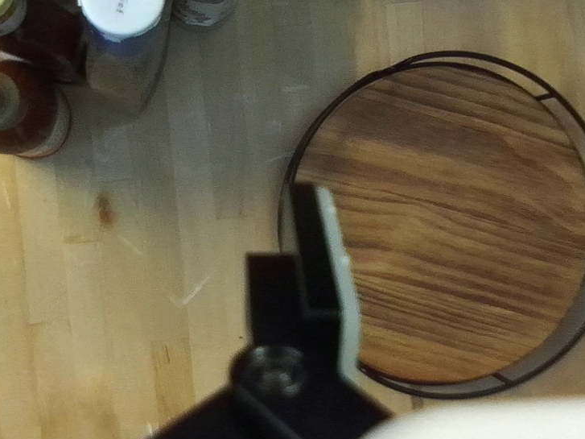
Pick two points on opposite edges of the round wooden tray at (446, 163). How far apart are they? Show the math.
Real size ≈ 22.7 cm
Edges: (404, 69), (509, 366)
Size in the image = sqrt((509 - 404)^2 + (366 - 69)^2) = 315 px
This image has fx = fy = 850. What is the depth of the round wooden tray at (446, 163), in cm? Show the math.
Depth = focal length * real size / size in the image = 850 * 22.7 / 315 = 61.3 cm
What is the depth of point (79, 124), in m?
0.613
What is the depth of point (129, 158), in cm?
61.6
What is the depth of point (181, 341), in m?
0.620
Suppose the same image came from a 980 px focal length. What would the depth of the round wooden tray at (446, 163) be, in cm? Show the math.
Depth = focal length * real size / size in the image = 980 * 22.7 / 315 = 70.6 cm
